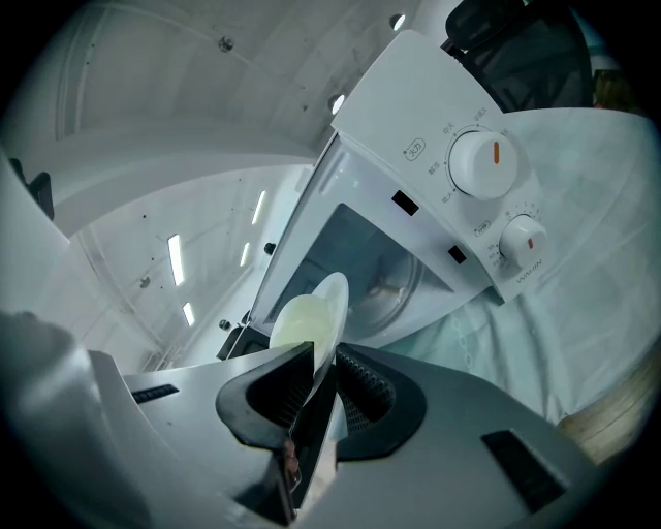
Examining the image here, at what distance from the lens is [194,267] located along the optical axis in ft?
10.009

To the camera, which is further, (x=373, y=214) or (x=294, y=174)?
(x=294, y=174)

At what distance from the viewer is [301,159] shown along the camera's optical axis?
3146 mm

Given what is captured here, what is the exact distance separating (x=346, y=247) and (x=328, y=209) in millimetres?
334

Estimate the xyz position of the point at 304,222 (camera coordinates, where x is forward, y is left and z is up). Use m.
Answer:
(0.146, 0.022, 0.041)

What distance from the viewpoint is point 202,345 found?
11.316 ft

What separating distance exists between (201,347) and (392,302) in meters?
5.356

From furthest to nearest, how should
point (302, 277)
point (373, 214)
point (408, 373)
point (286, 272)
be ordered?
point (302, 277) → point (286, 272) → point (373, 214) → point (408, 373)

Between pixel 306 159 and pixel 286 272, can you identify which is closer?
pixel 286 272

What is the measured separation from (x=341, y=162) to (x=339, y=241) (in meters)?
0.349

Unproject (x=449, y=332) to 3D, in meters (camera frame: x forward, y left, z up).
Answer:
(0.170, -0.168, -0.092)

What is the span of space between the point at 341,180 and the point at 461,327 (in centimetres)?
22.7

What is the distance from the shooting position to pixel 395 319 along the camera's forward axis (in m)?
0.225

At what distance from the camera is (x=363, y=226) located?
0.418 metres

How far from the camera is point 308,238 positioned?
15.5 centimetres

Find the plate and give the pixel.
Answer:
(316, 316)

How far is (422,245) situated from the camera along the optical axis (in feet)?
0.431

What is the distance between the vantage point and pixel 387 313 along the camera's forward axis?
245mm
